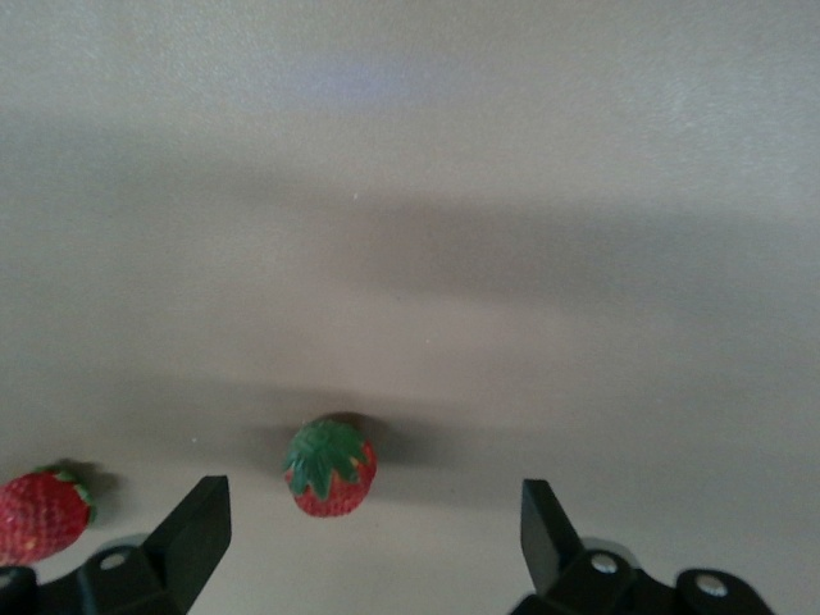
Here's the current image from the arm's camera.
[INFO] pre-approach TCP alignment for the red strawberry at pixel (46, 509): 115mm left and 9mm down.
[INFO] approach-axis distance from the jaw tips to the red strawberry at pixel (46, 509): 5mm.
